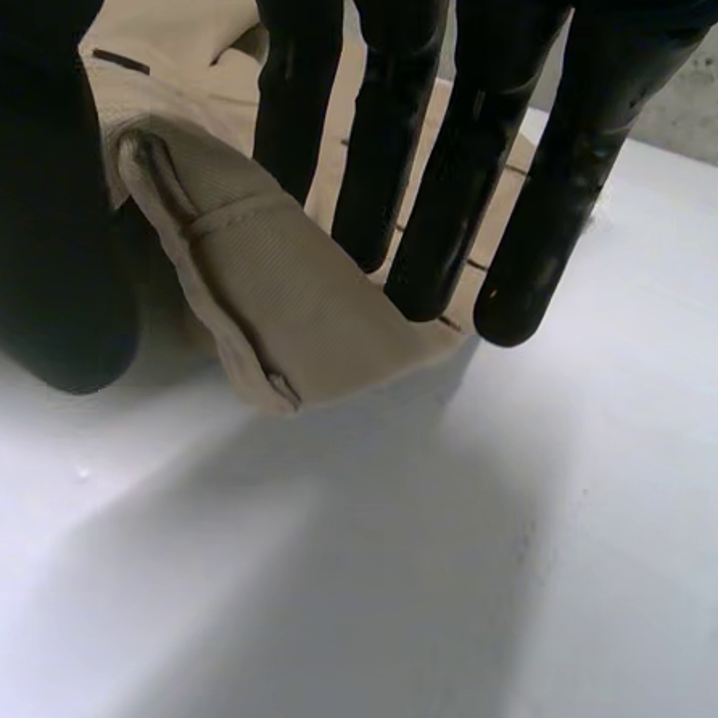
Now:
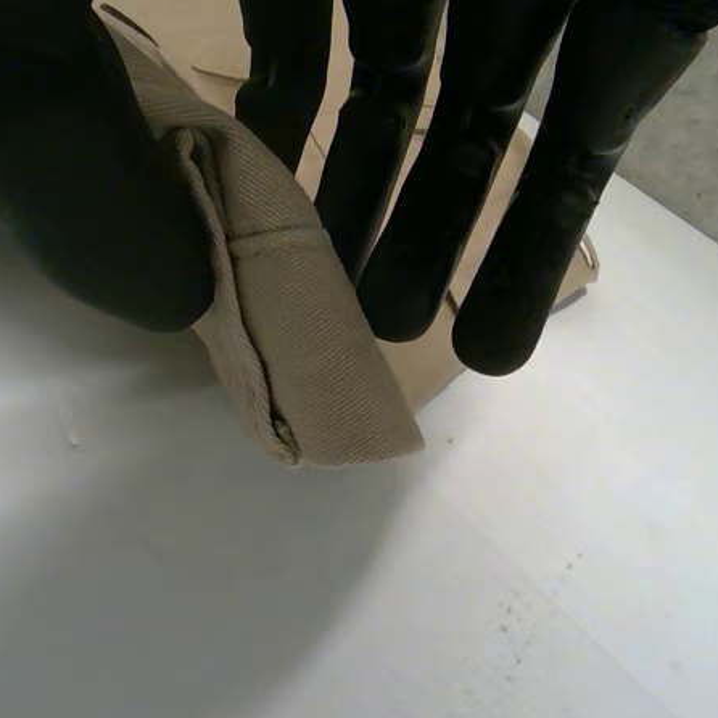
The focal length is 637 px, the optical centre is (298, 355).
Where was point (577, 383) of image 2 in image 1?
[568, 324]
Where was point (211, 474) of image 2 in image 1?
[215, 476]
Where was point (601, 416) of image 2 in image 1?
[598, 348]
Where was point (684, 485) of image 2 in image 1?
[697, 393]
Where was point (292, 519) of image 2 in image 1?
[297, 500]
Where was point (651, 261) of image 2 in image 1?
[635, 197]
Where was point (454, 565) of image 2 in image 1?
[464, 511]
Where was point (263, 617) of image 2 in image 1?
[284, 590]
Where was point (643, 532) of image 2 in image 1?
[657, 444]
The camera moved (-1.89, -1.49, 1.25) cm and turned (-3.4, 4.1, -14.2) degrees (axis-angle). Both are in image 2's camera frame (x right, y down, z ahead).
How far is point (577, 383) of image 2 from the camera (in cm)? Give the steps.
In image 1: (568, 324)
Lens distortion: small
Corrected for the turn = (568, 324) rotated by (3.4, -4.1, 14.2) degrees = (520, 348)
Disparity in x = 520 - 577 = -57 px
Pixels from centre = 520 - 298 = 222 px
Depth = (focal length * move right - pixels from centre * move ahead) / disparity = (637 * (-1.89) - 222 * 1.25) / (-57) = (-1203.93 - 277.5) / (-57) = -1481.43 / (-57) = 26.0 cm
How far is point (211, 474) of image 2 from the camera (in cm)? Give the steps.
In image 1: (215, 476)
Lens distortion: small
Corrected for the turn = (215, 476) rotated by (3.4, -4.1, 14.2) degrees = (147, 409)
Disparity in y = 409 - 474 = -65 px
Pixels from centre = 409 - 355 = 54 px
Depth = (focal length * move down - pixels from centre * move ahead) / disparity = (637 * (-1.49) - 54 * 1.25) / (-65) = (-949.13 - 67.5) / (-65) = -1016.63 / (-65) = 15.6 cm
